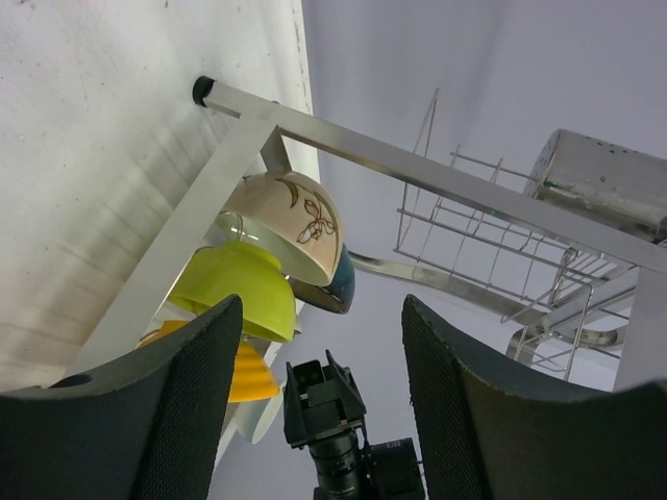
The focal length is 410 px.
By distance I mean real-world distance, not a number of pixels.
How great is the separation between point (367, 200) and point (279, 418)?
505mm

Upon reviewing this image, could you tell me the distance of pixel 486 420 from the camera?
0.065m

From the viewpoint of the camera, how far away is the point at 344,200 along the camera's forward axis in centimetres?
74.0

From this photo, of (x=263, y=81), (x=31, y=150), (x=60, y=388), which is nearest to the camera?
(x=60, y=388)

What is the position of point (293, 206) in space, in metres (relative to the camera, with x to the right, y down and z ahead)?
(-0.034, -0.033, 0.293)

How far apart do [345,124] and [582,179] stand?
1.114 feet

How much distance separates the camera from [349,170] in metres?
0.646

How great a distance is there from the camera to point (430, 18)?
1.213ft

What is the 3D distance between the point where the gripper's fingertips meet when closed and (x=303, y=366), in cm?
42.5

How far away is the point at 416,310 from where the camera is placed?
0.125 meters

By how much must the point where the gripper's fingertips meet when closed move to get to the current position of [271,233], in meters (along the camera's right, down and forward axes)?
(-0.044, -0.039, 0.161)

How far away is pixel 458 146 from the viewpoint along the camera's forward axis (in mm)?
491

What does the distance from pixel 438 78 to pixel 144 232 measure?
0.324 metres

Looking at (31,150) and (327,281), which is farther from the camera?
(327,281)

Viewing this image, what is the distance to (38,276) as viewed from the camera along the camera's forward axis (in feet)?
0.822

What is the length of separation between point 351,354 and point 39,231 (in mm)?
747

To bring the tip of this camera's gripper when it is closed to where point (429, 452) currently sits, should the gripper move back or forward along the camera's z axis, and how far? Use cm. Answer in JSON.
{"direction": "back", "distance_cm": 4.5}

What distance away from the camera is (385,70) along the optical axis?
1.455 feet

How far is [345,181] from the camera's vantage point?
0.680 metres

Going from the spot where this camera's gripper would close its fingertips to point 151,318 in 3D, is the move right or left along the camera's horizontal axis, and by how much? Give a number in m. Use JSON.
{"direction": "left", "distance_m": 0.104}

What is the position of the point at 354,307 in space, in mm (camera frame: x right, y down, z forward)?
(34, 128, 960)

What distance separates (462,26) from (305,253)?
0.838 feet

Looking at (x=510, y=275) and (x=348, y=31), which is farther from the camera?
(x=510, y=275)

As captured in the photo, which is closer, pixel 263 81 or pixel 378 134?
pixel 263 81

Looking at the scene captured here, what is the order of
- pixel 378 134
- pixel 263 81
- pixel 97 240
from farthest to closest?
1. pixel 378 134
2. pixel 263 81
3. pixel 97 240

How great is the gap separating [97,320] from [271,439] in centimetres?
63.5

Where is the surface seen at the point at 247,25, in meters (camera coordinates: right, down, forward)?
(-0.078, -0.192, 0.340)
